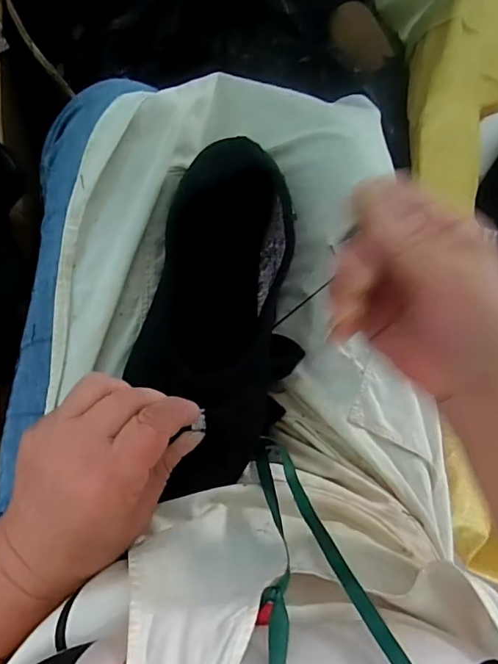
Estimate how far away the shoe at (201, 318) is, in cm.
33.8
